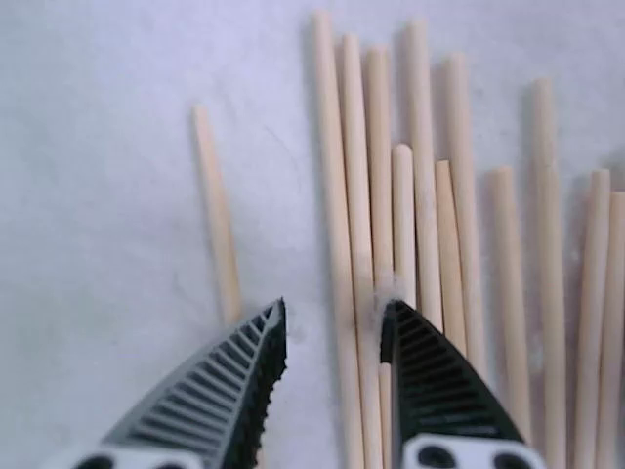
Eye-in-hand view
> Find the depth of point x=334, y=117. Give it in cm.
12.2 centimeters
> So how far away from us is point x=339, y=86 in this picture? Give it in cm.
12.3 centimeters
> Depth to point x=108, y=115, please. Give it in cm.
12.5 centimeters
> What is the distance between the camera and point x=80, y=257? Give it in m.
0.132 meters
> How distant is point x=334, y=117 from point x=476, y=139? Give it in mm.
40 millimeters
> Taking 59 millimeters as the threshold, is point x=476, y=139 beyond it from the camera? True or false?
true
